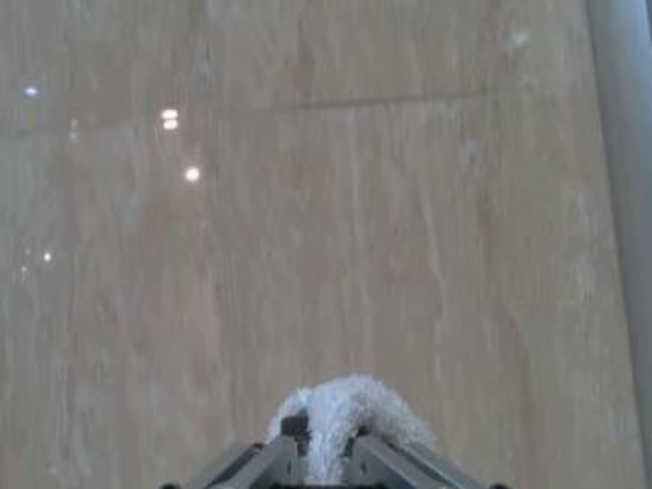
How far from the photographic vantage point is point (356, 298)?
0.262 meters

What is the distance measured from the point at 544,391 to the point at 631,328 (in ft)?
0.191

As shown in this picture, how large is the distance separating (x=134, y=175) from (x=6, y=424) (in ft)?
0.362

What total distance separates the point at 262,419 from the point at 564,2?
9.82 inches

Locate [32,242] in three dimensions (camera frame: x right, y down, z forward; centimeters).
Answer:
(-14.7, -0.1, 23.8)

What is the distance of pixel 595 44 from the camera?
0.302m

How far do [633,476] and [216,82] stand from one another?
27.5 cm

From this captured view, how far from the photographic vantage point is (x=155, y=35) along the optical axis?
261 millimetres

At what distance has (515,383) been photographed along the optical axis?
0.271m

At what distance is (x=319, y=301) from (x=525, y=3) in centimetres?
17.8

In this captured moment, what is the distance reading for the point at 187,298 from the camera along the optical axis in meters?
0.248

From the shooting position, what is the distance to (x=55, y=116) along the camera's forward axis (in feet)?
0.813

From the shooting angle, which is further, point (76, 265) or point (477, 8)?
point (477, 8)

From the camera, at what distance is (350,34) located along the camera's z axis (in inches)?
10.99

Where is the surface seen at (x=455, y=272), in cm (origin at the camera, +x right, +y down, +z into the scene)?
(7.0, 1.2, 27.3)

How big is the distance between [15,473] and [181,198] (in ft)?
0.420

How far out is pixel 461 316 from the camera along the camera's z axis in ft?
0.888

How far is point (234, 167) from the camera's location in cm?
26.0

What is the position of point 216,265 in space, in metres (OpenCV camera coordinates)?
(-0.056, 0.008, 0.252)
